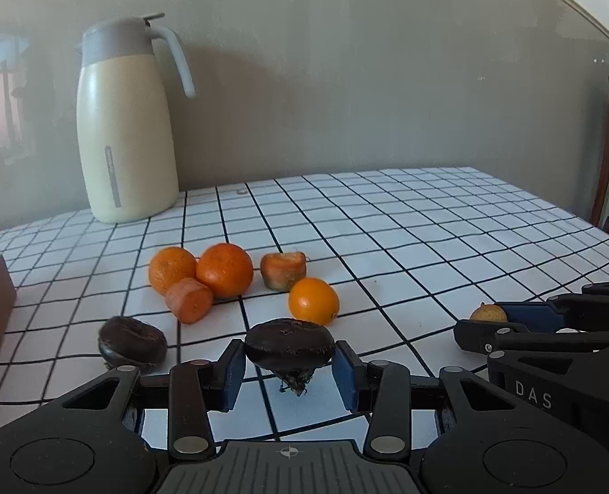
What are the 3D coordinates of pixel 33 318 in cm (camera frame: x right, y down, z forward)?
(-23.4, 5.8, 21.5)

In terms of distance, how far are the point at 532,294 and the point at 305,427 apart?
22.7 centimetres

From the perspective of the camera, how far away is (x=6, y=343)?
18.3 cm

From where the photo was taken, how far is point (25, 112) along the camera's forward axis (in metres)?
0.380

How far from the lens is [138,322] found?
0.599ft

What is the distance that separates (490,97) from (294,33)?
0.459 metres

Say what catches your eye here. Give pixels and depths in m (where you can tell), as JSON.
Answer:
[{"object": "small orange", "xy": [313, 301], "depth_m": 0.209}, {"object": "dark brown water chestnut", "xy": [289, 348]}, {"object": "cream thermos jug", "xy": [125, 137], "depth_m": 0.352}]

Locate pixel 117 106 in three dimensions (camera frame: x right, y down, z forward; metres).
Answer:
(-0.222, -0.175, 0.334)

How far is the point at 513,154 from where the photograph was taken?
70.1 centimetres

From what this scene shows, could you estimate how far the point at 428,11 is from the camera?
50.6 centimetres

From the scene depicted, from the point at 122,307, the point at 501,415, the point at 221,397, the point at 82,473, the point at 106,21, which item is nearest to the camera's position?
the point at 82,473

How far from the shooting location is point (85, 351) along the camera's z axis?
0.620ft

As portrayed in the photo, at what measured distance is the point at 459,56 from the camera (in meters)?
0.562

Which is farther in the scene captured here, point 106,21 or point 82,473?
point 106,21

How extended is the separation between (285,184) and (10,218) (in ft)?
1.672

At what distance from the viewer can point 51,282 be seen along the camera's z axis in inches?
10.57

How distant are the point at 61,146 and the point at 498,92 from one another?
34.89 inches

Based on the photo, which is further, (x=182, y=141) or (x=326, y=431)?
(x=182, y=141)
